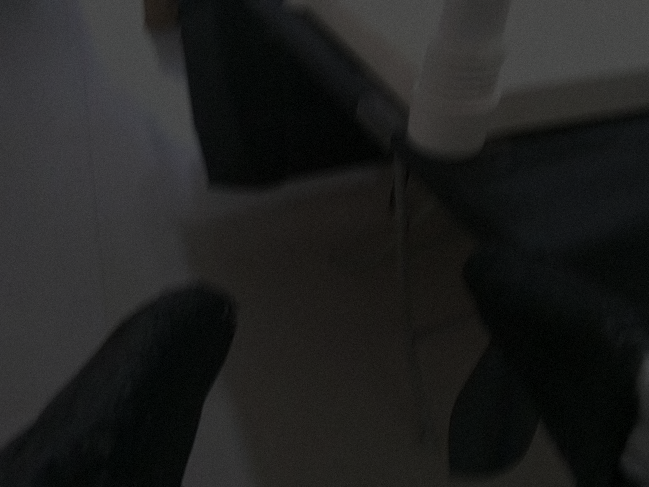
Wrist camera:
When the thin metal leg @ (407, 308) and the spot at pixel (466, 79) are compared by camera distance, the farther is the thin metal leg @ (407, 308).
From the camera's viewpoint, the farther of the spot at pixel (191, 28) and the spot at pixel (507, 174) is the spot at pixel (191, 28).
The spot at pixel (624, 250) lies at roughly twenty-nine centimetres from the camera.
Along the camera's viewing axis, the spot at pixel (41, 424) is six centimetres out.
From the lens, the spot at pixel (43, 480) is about five centimetres away.
